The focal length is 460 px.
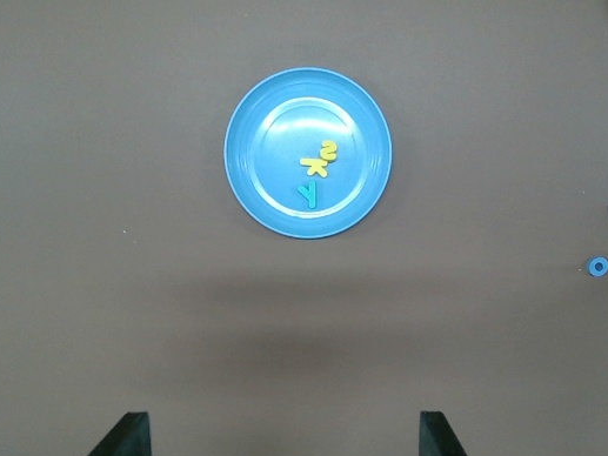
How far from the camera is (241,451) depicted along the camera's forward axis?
61.2 cm

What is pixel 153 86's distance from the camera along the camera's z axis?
1.844ft

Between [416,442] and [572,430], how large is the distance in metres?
0.214

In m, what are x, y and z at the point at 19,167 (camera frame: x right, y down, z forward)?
(-0.355, -0.075, 0.577)

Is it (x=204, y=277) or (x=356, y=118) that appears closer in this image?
(x=356, y=118)

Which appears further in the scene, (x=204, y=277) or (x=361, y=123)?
(x=204, y=277)

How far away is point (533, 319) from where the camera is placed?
582mm

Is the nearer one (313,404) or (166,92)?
(166,92)

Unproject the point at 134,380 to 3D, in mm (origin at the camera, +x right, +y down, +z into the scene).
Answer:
(-227, 204, 605)

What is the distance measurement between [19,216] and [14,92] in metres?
0.152

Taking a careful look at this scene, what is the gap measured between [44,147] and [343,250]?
1.293 ft

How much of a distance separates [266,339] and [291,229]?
0.497ft

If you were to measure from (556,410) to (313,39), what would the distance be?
57.9cm

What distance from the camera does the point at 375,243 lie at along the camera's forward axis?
0.576m

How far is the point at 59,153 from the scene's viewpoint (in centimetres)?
57.4

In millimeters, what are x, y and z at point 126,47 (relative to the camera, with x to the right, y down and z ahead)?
(-212, -215, 558)

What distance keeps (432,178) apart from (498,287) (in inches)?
6.56

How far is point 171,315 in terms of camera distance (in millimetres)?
594

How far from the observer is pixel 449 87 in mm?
553

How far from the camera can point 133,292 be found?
591 mm

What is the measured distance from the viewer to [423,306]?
0.584m
